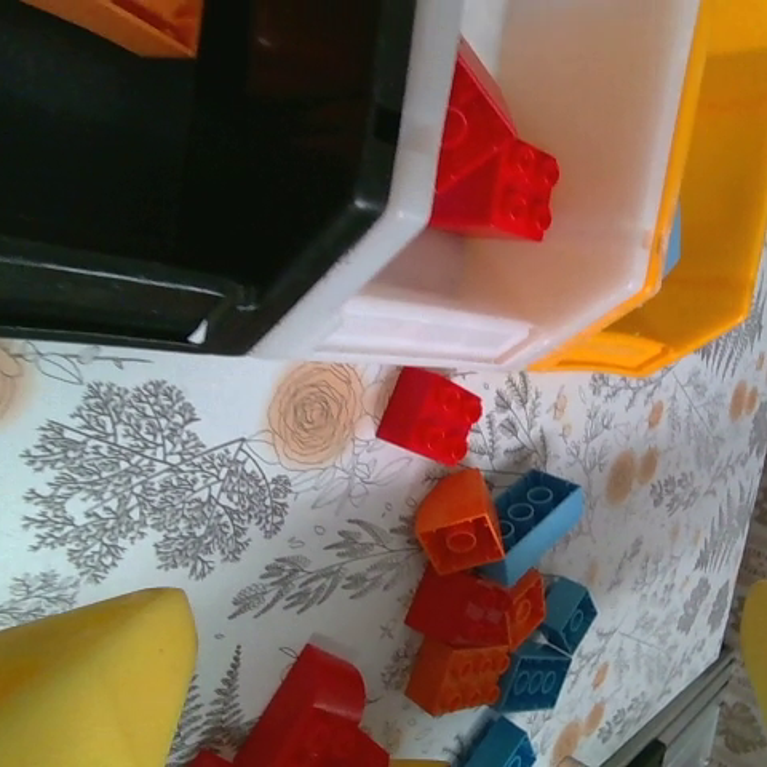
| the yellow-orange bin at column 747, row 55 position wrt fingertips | Right by 136 mm, up by 85 mm, forward by 266 mm |
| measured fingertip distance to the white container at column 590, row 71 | 206 mm |
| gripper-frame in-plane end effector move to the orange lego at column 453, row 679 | Left by 4 mm, down by 178 mm |
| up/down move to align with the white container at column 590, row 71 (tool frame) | Up by 76 mm |
